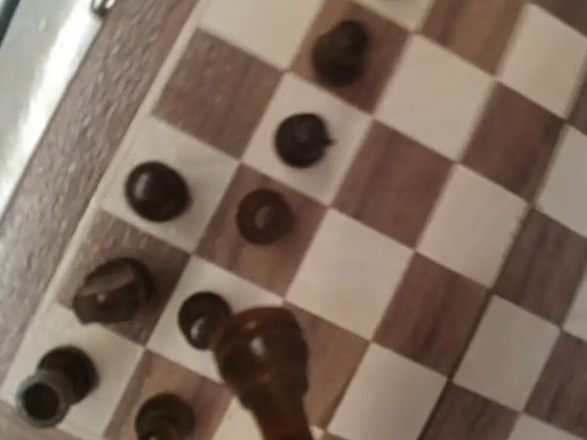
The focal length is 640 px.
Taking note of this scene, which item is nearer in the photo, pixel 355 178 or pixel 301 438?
pixel 301 438

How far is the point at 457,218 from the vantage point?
7.71 inches

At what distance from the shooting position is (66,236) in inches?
7.13

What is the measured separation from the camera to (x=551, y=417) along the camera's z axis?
202 millimetres

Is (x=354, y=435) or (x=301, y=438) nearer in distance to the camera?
(x=301, y=438)

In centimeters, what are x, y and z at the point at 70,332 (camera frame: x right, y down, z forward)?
(-6.5, 3.3, 18.1)

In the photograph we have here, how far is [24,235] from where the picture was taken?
17.9 centimetres

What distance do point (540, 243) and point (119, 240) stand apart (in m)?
0.131

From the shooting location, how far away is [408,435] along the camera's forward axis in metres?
0.194

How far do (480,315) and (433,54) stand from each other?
3.29 inches

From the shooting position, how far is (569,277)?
0.201 metres

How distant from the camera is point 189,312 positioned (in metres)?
0.177

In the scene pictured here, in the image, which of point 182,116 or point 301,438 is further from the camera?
point 182,116

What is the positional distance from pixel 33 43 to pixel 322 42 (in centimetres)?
9.9

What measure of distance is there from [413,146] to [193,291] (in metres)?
0.079

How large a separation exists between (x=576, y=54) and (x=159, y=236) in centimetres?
14.8

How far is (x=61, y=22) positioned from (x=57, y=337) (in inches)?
4.05

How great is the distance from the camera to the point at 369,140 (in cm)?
19.2

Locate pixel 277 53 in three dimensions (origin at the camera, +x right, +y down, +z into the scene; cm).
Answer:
(-0.5, -5.0, 18.9)

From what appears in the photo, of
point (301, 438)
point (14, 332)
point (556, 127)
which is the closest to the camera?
point (301, 438)

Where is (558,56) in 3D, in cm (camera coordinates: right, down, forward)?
(8.8, -5.4, 20.1)

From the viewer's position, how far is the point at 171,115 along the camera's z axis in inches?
7.29

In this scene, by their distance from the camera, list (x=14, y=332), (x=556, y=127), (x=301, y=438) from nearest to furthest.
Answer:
(x=301, y=438), (x=14, y=332), (x=556, y=127)
